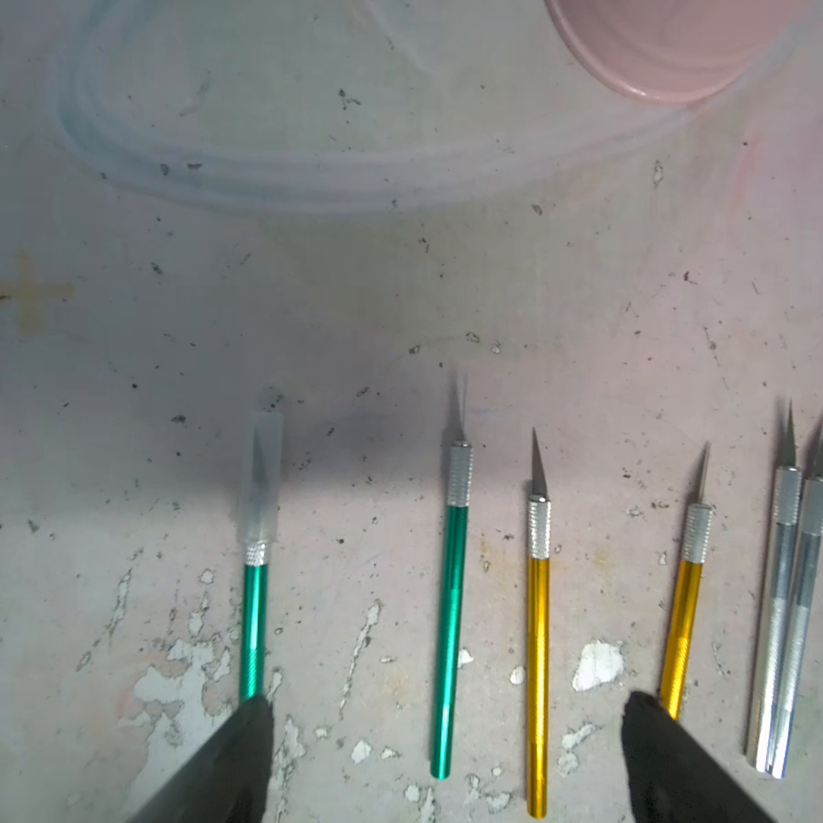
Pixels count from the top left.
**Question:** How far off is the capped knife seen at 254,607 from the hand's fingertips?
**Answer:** About 0.087 metres

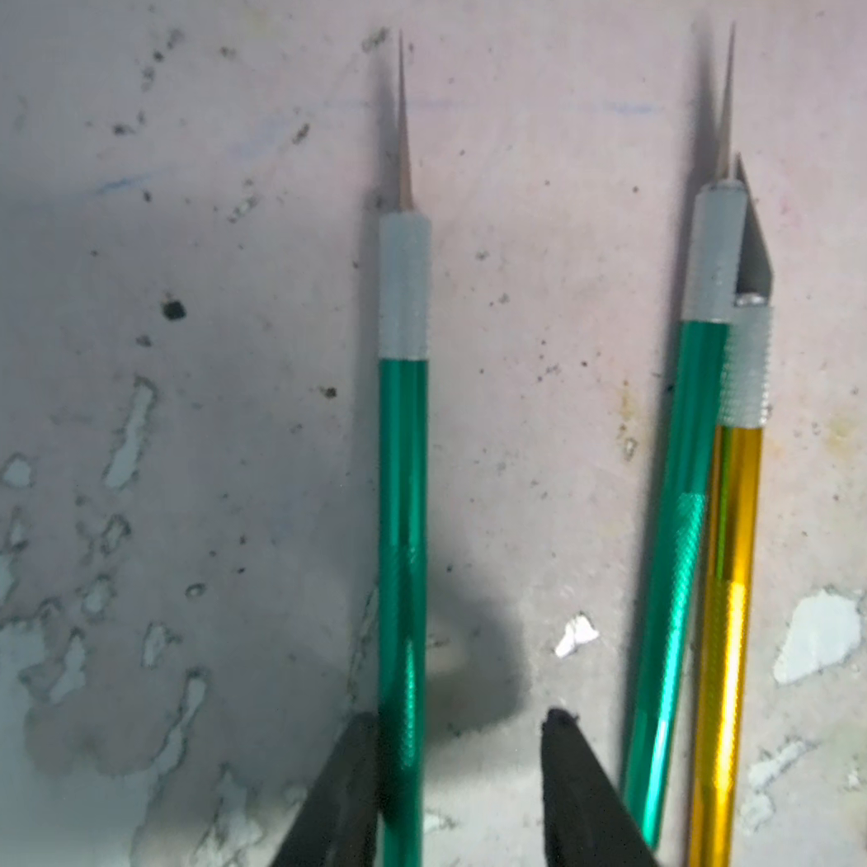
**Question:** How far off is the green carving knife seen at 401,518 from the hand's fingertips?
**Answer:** About 0.036 metres

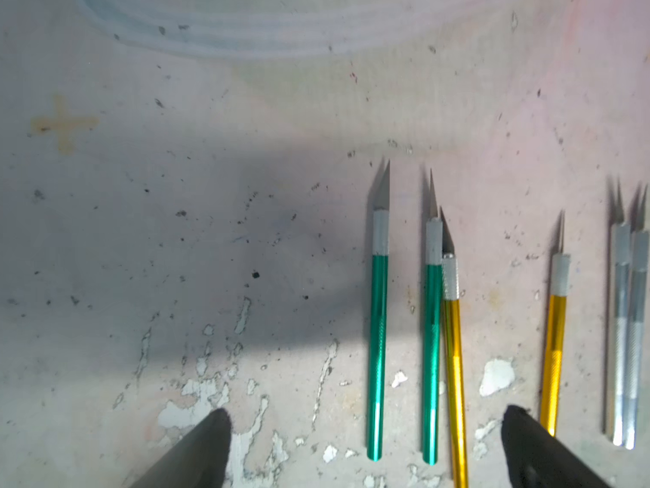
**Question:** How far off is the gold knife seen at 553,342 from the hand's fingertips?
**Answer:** About 0.115 metres

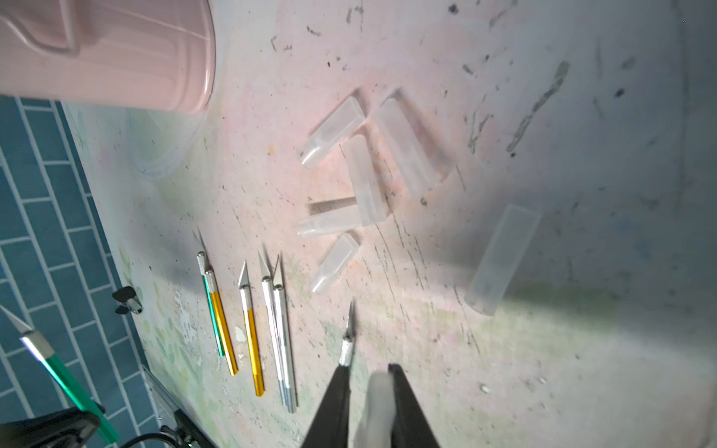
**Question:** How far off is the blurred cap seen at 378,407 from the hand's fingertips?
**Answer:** About 0.021 metres

